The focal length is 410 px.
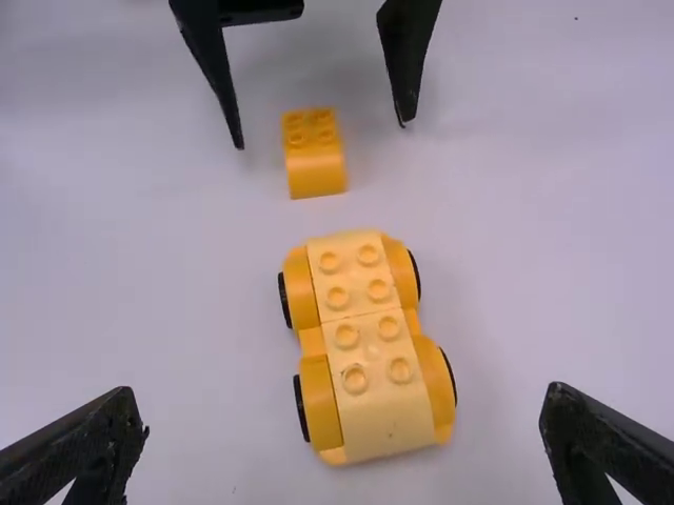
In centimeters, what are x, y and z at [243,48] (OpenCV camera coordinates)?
(-7.1, -15.7, 30.9)

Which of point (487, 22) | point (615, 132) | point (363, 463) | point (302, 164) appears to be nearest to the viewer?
point (363, 463)

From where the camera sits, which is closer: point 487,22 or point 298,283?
point 298,283

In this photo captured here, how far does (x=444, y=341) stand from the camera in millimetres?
191

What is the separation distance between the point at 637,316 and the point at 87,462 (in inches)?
8.79

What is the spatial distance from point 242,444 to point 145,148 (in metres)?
0.190

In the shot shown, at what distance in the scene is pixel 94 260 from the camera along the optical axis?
8.61 inches

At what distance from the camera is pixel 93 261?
0.218 metres

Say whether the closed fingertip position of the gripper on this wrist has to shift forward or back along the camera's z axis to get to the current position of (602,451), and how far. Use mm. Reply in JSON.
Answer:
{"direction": "back", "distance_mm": 22}

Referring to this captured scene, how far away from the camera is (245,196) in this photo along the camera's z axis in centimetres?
23.8

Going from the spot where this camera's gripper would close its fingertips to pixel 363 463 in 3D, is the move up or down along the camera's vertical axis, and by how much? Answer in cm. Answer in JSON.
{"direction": "down", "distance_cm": 4.9}

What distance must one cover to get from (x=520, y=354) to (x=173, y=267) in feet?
0.577

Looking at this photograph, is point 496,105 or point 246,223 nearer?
point 246,223

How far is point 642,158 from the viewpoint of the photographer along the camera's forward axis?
0.800 ft

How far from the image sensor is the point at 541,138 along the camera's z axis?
0.834ft

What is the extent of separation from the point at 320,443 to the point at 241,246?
11.2cm

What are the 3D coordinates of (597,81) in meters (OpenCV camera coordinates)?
(0.177, -0.120, 0.279)

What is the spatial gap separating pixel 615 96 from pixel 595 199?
94 millimetres

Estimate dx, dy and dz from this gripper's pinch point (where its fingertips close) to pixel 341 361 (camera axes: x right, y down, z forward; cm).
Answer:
(0.1, 0.2, 5.2)

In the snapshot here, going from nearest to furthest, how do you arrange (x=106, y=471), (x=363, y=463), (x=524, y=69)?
(x=106, y=471) < (x=363, y=463) < (x=524, y=69)

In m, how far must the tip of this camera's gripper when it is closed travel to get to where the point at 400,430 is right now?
0.058

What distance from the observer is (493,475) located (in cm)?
16.3

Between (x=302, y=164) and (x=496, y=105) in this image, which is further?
(x=496, y=105)

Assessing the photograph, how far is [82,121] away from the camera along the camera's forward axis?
274 mm

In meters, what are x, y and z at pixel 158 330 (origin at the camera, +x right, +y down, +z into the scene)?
(-0.086, 0.035, 0.198)

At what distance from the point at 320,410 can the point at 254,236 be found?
109mm

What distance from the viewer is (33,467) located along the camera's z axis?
0.209 ft
